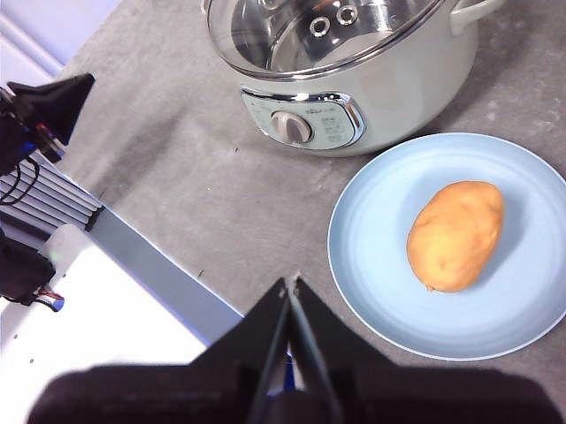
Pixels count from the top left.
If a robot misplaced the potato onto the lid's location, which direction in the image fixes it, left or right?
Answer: right
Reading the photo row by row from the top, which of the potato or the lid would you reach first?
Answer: the lid
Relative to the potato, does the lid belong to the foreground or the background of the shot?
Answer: the background
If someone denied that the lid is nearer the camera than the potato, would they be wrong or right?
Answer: right
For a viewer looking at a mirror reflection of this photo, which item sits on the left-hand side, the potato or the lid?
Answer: the potato
